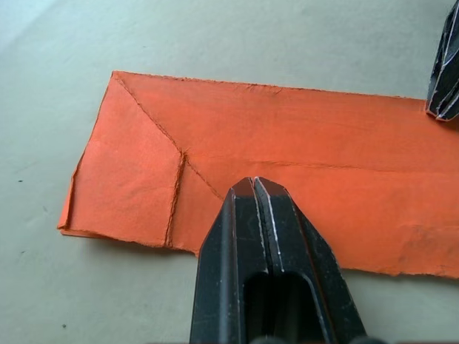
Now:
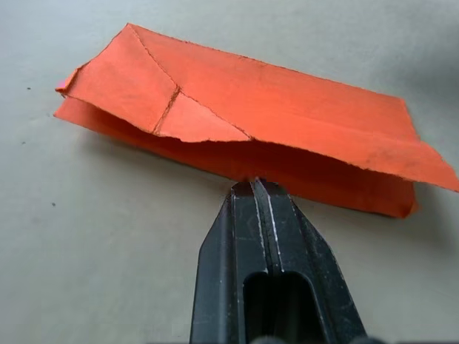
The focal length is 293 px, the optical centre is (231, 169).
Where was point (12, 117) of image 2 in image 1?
[8, 221]
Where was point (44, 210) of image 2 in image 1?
[55, 338]
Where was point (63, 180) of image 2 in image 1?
[70, 293]
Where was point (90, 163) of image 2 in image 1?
[97, 266]
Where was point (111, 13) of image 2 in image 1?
[95, 64]
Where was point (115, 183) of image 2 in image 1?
[129, 289]
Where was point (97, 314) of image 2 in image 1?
out of view
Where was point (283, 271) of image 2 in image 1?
on the gripper
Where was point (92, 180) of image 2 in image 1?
[103, 288]
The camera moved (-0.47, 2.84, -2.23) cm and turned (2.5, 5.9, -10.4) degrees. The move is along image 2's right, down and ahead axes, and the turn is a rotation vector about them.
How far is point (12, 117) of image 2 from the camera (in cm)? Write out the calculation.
Match in image 1: (8, 221)
Lens distortion: small
Without the rotation = (8, 221) rotated by (-2.5, -5.9, 10.4) degrees = (-53, 191)
Shift in y = 191 - 117 = 74 px
Pixels from centre = 191 - 169 = 22 px
Depth = (focal length × move down - pixels from centre × move ahead) / shift = (293 × 2.84 - 22 × (-2.23)) / 74 = (832.12 - (-49.06)) / 74 = 881.18 / 74 = 11.9 cm
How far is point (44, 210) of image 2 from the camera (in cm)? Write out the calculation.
Match in image 1: (55, 338)
Lens distortion: small
Without the rotation = (55, 338) rotated by (-2.5, -5.9, 10.4) degrees = (-27, 328)
Shift in y = 328 - 210 = 118 px
Pixels from centre = 328 - 169 = 159 px
Depth = (focal length × move down - pixels from centre × move ahead) / shift = (293 × 2.84 - 159 × (-2.23)) / 118 = (832.12 - (-354.57)) / 118 = 1186.69 / 118 = 10.1 cm
